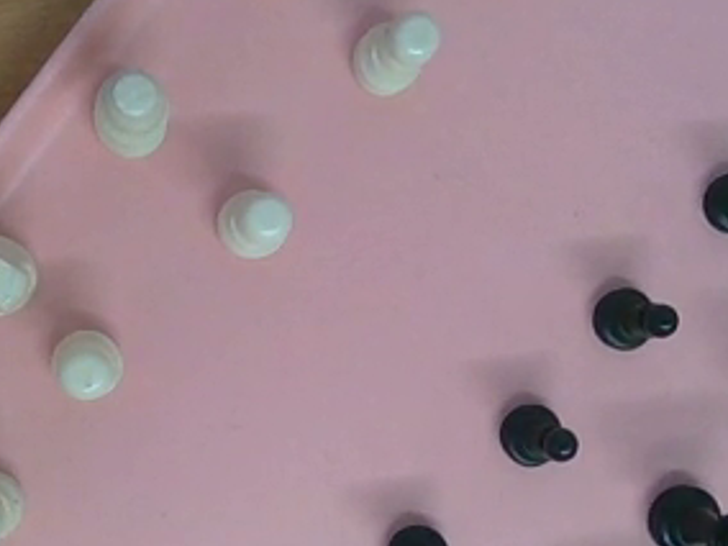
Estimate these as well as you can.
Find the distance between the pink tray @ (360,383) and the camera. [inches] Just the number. 9.6
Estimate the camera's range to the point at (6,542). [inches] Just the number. 8.7
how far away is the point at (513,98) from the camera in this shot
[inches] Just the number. 10.1
